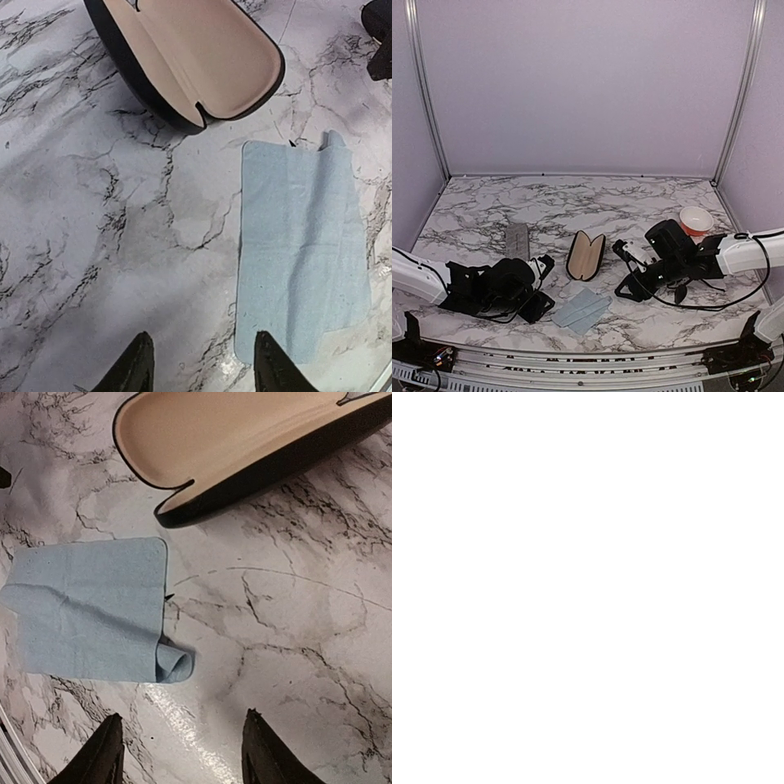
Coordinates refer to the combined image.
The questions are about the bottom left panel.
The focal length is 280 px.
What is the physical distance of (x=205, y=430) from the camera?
5.58 inches

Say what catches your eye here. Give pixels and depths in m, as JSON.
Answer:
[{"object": "open case", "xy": [251, 441], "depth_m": 0.150}]

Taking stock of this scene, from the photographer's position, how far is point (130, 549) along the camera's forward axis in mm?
166

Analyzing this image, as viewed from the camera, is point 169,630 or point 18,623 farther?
point 18,623

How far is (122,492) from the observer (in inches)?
6.88

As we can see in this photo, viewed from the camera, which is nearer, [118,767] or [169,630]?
[118,767]

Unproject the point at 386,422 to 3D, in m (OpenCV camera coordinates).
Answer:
(0.090, -0.076, 0.095)

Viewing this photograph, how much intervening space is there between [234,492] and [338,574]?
2.91 inches

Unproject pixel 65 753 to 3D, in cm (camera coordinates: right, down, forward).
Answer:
(-8.7, 11.3, 15.5)

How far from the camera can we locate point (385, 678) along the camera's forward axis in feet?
0.39

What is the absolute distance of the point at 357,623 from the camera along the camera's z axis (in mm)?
128

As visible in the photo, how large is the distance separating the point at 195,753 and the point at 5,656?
0.16 metres

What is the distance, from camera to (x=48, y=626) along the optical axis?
17.0 cm

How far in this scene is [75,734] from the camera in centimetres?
15.5

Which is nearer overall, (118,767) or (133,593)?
(118,767)

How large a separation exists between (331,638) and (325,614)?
1.3 centimetres

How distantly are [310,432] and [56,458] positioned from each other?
200 millimetres

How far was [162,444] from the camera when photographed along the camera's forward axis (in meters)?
0.14
